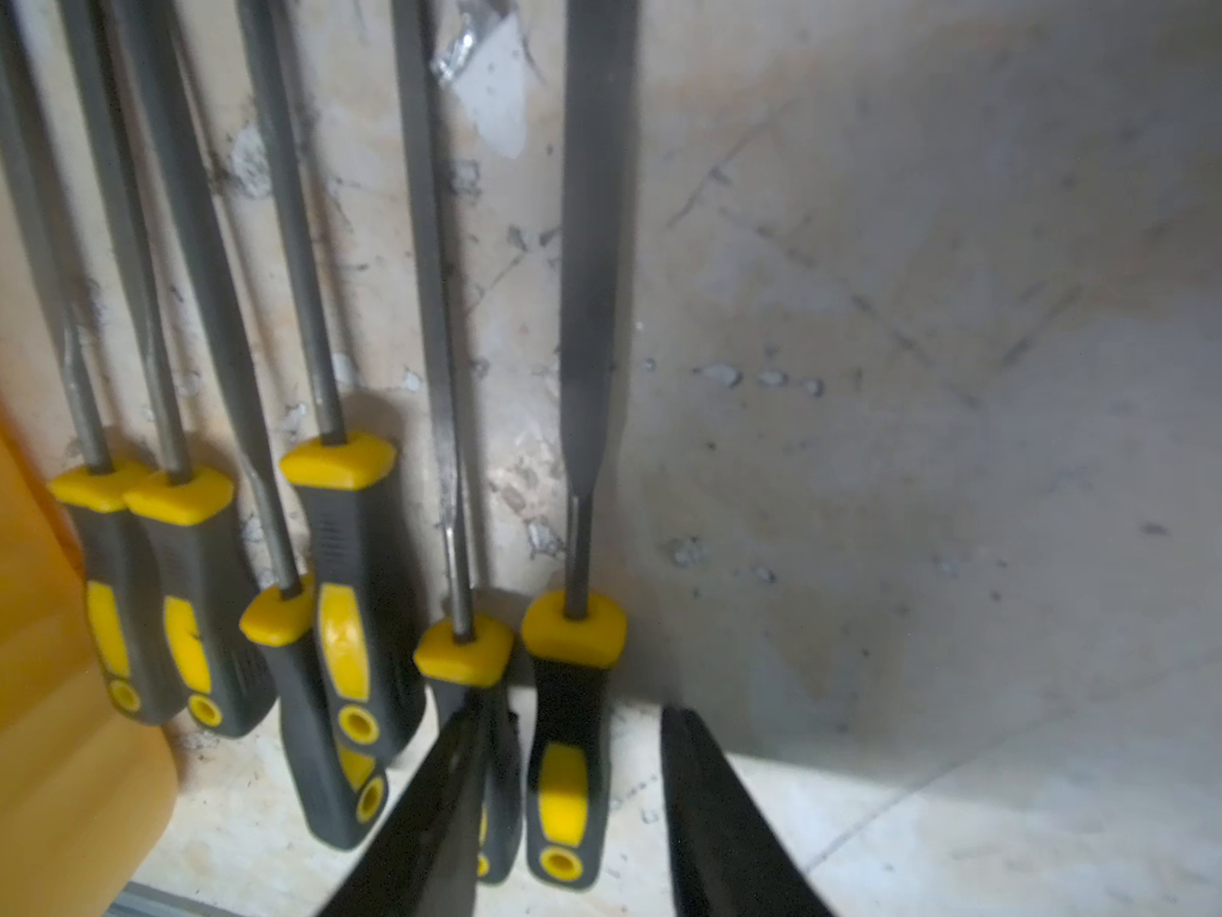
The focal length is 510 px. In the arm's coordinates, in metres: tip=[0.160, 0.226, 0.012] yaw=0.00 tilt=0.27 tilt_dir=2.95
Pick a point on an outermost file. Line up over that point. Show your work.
Outermost file: pixel (571, 763)
Where the gripper would land: (579, 748)
Gap right in the picture ≈ 0.000 m
Gap up in the picture ≈ 0.004 m
Picture right, in the arm's axes = (cos(yaw), sin(yaw)) = (cos(0.00), sin(0.00)) = (1.000, 0.000)
Picture up, in the arm's axes = (-sin(yaw), cos(yaw)) = (0.000, 1.000)
Move = gap right · picture right + gap up · picture up = 0.000 · (1.000, 0.000) + 0.004 · (0.000, 1.000) = (0.000, 0.004) m
Goal = tip + move = (0.160, 0.226) + (0.000, 0.004) = (0.160, 0.230) m
Distance to move = √(0.000² + 0.004²) = 0.004 m
Lined up to begin with (within 0.02 m)? 0.004 < 0.02, so yes
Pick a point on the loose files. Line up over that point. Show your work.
Loose files: pixel (351, 557)
Where the gripper would land: (579, 748)
Gap right in the picture ≈ -0.039 m
Gap up in the picture ≈ 0.035 m
Picture right, in the arm's axes = (cos(yaw), sin(yaw)) = (cos(0.00), sin(0.00)) = (1.000, 0.000)
Picture up, in the arm's axes = (-sin(yaw), cos(yaw)) = (0.000, 1.000)
Move = gap right · picture right + gap up · picture up = -0.039 · (1.000, 0.000) + 0.035 · (0.000, 1.000) = (-0.039, 0.035) m
Goal = tip + move = (0.160, 0.226) + (-0.039, 0.035) = (0.121, 0.261) m
Distance to move = √((-0.039)² + 0.035²) = 0.052 m
Lined up to begin with (within 0.02 m)? 0.052 ≥ 0.02, so no
